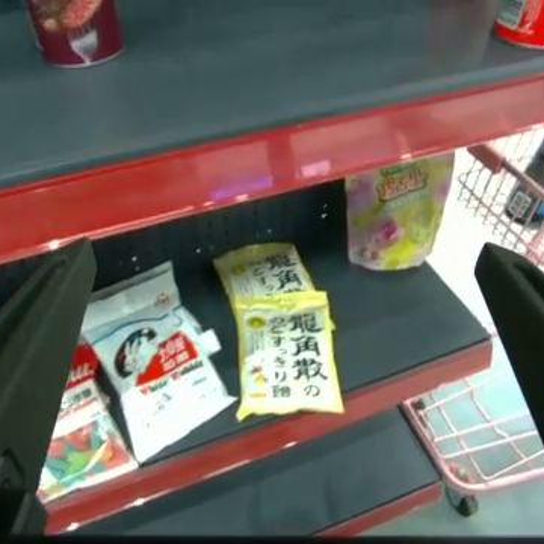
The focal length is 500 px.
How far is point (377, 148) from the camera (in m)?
0.34
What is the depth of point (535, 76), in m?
0.36
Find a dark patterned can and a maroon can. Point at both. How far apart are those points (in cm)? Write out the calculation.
Dark patterned can: pixel (540, 23), depth ≈ 37.5 cm
Maroon can: pixel (76, 23), depth ≈ 35.6 cm
Gap across the image ≈ 34.8 cm
Depth gap = 37.5 - 35.6 = 1.9 cm
Distance = √(gap across the image² + depth gap²) = √(34.8² + 1.9²) = 34.9 cm
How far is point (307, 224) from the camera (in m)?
0.81
